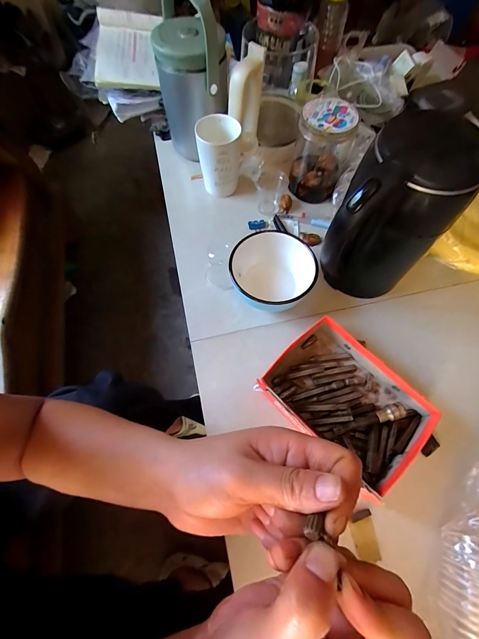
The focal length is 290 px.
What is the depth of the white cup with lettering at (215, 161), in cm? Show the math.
Endpoints: (218, 114), (218, 197)
Actual size ≈ 16.7 cm
Size in pixels = 197 − 114 = 83 px
Distance = focal length × actual size ÷ size in pixels = 290 × 16.7 ÷ 83 = 58.3 cm
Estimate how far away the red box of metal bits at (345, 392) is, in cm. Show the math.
Endpoints: (286, 348), (411, 463)
Actual size ≈ 24.7 cm
Size in pixels = √((411 − 286)² + (463 − 348)²) = 170 px
Distance = focal length × actual size ÷ size in pixels = 290 × 24.7 ÷ 170 = 42.1 cm
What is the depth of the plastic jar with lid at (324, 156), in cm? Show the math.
Endpoints: (333, 96), (311, 203)
Actual size ≈ 21.3 cm
Size in pixels = √((333 − 311)² + (203 − 96)²) = 109 px
Distance = focal length × actual size ÷ size in pixels = 290 × 21.3 ÷ 109 = 56.7 cm
